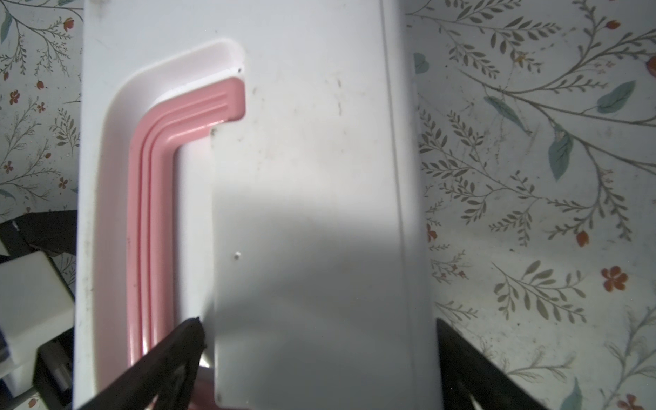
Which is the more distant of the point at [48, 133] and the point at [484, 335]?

The point at [48, 133].

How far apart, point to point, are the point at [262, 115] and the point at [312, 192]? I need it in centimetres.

3.1cm.

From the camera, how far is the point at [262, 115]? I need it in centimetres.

8.1cm.

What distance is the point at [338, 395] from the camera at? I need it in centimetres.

7.3cm.

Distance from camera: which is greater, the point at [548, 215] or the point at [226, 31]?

The point at [548, 215].

